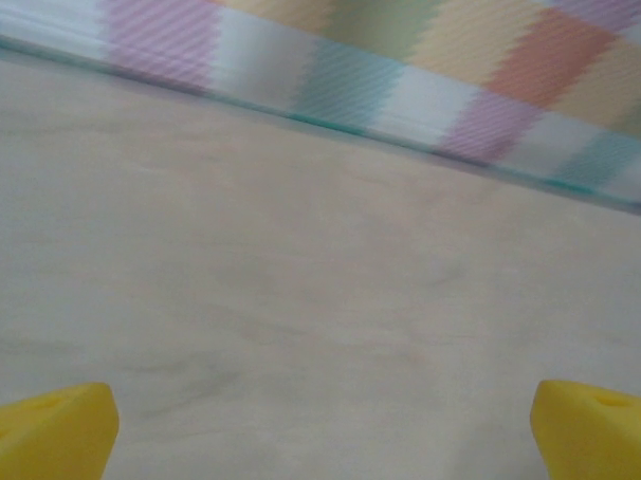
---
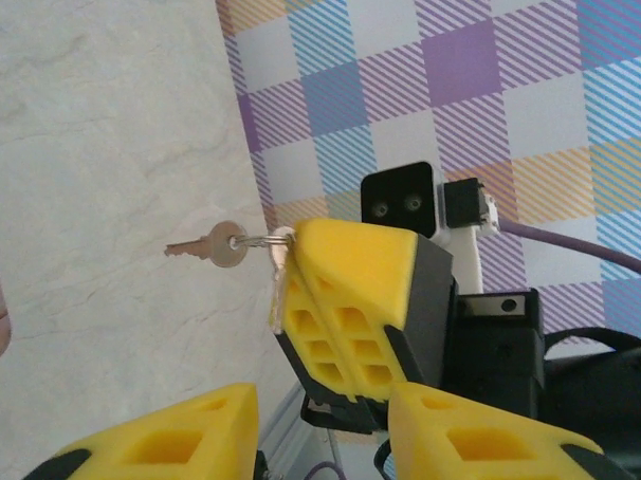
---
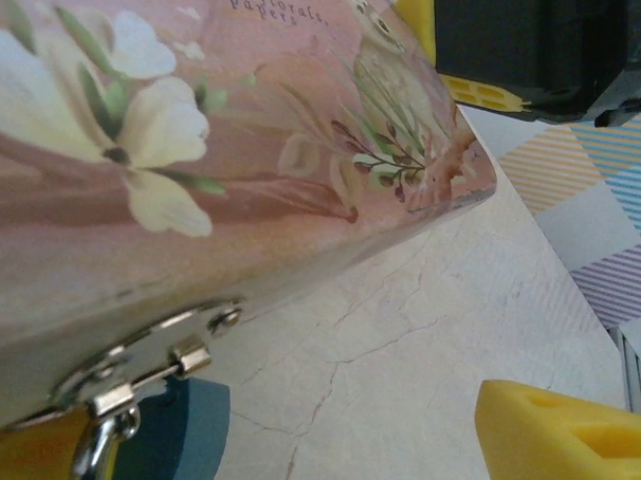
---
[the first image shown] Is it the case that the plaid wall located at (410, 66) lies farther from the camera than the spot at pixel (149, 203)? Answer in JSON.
{"answer": true}
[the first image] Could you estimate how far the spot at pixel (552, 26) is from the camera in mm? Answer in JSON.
{"answer_mm": 370}
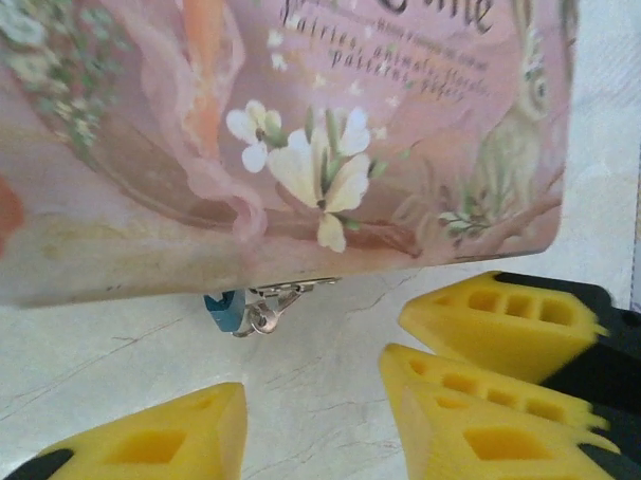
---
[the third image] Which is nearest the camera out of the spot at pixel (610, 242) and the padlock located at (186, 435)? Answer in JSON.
{"answer": "padlock located at (186, 435)"}
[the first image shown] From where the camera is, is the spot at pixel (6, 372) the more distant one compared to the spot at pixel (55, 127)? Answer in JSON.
{"answer": false}
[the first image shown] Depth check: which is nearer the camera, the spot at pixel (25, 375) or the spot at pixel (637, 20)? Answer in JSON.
{"answer": "spot at pixel (25, 375)"}
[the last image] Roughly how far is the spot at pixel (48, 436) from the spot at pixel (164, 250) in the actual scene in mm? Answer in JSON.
{"answer_mm": 112}
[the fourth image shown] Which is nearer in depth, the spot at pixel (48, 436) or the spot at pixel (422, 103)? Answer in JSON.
{"answer": "spot at pixel (422, 103)"}
